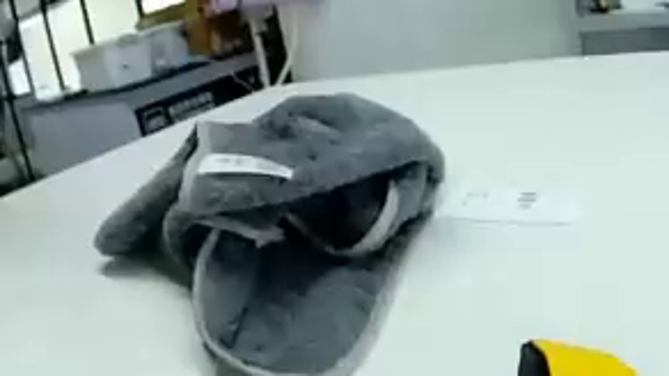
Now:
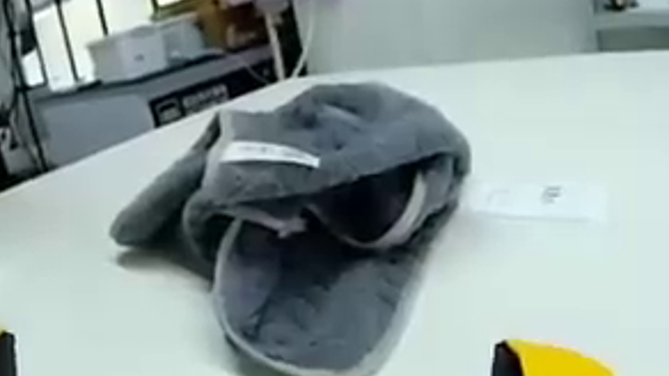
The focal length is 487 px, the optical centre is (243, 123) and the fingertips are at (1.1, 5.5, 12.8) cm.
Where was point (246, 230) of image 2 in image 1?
[224, 240]
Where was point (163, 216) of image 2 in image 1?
[145, 226]
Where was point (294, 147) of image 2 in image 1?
[269, 159]
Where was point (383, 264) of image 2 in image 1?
[359, 271]
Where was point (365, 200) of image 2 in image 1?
[340, 209]
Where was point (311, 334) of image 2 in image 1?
[288, 340]
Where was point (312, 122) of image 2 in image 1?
[287, 134]
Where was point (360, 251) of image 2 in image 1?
[336, 258]
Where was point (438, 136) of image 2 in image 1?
[411, 146]
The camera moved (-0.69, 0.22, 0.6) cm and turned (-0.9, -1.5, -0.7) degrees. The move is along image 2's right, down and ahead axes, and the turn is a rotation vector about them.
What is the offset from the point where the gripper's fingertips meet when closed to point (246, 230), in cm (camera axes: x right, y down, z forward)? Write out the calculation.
Same point in image 1: (224, 240)
Lens distortion: small
With the camera's turn undone = (224, 240) rotated by (0.9, 1.5, 0.7) degrees = (235, 232)
Parallax in x = 235 - 246 = -11 px
Pixels from centre = 235 - 243 = -8 px
Depth = (focal length * move right - pixels from centre * move ahead) / parallax = (487 * (-0.69) - (-8) * 0.6) / (-11) = (-336.03 - (-4.8)) / (-11) = -331.23 / (-11) = 30.1 cm
Right of the camera = (x - centre x) * depth / focal length = (246 - 243) * 30.1 / 487 = 0.2 cm
Down from the camera = (y - centre y) * depth / focal length = (230 - 123) * 30.1 / 487 = 6.6 cm
Offset = (right, down, depth) - fingertips = (0.2, 6.6, 30.1) - (1.1, 5.5, 12.8) = (-0.9, 1.1, 17.3) cm
If I closed now, would that point be between the fingertips? no
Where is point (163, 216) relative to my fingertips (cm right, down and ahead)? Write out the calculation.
Same point in image 1: (145, 226)
Lens distortion: small
With the camera's turn undone = (145, 226) rotated by (0.9, 1.5, 0.7) degrees = (157, 216)
Parallax in x = 157 - 163 = -6 px, too small to triangulate
Estimated depth ≈ 35.5 cm
Right of the camera = (x - centre x) * depth / focal length = (163 - 243) * 35.5 / 487 = -5.8 cm
Down from the camera = (y - centre y) * depth / focal length = (216 - 123) * 35.5 / 487 = 6.8 cm
Offset = (right, down, depth) - fingertips = (-5.8, 6.8, 35.5) - (1.1, 5.5, 12.8) = (-6.9, 1.3, 22.7) cm
If I closed now, would that point be between the fingertips? no
